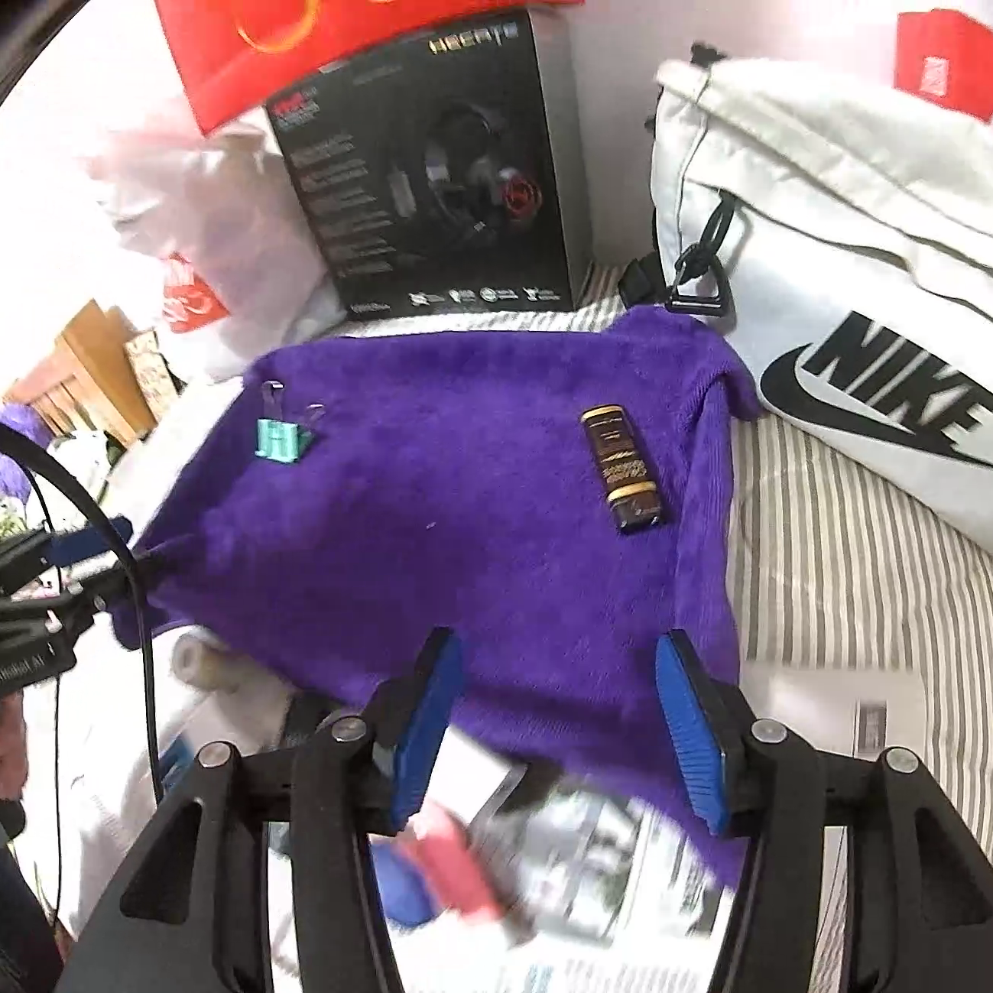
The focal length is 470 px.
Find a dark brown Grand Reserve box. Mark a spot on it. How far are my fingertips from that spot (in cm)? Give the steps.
Where the fingertips would meet: at (564, 648), depth ≈ 12.9 cm
Dark brown Grand Reserve box: at (620, 468), depth ≈ 22.1 cm
Forward = object depth − fingertip depth = 22.1 − 12.9 = 9.2 cm
Right of the fingertips ≈ 2.7 cm
Down from the fingertips ≈ -6.1 cm
Distance = √(forward² + right² + down²) = √(9.2² + 2.7² + (-6.1)²) = 11.4 cm
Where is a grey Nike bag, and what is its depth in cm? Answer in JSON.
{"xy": [909, 306], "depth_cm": 14.1}
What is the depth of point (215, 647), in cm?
20.8
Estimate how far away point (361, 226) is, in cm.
28.8
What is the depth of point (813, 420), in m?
0.213
